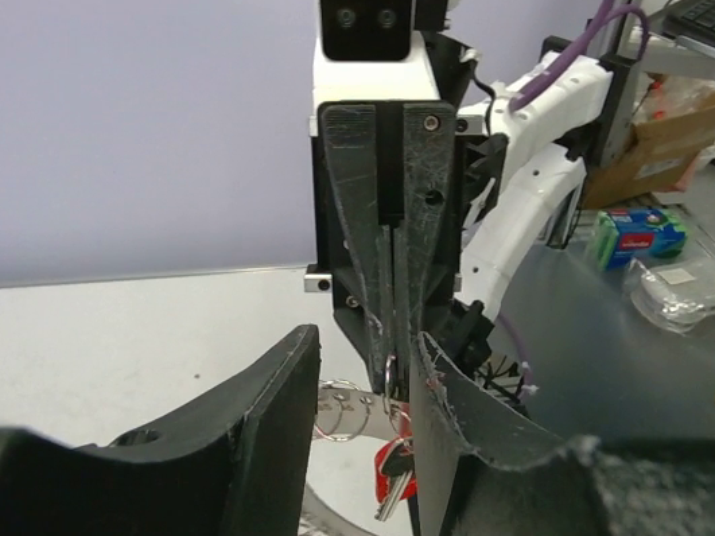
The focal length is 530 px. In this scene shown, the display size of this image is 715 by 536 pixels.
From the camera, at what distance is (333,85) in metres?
0.252

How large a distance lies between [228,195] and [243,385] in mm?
725

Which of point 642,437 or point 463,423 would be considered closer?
point 463,423

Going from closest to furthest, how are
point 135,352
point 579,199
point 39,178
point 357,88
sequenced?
point 357,88
point 135,352
point 39,178
point 579,199

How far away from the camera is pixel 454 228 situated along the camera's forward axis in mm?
245

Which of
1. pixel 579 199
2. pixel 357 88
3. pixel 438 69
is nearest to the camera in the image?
pixel 357 88

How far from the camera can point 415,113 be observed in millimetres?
235

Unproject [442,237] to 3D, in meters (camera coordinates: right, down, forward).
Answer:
(0.037, -0.013, 0.231)

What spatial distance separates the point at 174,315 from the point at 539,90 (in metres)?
0.554

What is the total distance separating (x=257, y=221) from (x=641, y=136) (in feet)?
2.122

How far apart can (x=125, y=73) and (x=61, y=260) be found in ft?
1.082

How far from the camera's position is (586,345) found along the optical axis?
2.314ft

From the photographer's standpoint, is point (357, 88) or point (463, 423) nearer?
point (463, 423)

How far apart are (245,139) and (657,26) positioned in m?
0.515

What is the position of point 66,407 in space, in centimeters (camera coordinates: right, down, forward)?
(-34.3, 16.5, 63.2)

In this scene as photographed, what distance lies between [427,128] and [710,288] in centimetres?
66.1

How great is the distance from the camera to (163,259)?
0.853m

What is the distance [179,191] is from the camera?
780mm

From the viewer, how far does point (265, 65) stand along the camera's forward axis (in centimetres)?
67.9

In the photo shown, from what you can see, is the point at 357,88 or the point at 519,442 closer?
the point at 519,442

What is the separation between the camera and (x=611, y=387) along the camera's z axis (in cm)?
65.3

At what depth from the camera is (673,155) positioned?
0.965 meters

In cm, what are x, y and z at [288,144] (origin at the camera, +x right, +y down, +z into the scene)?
(-9.6, -17.3, 75.3)
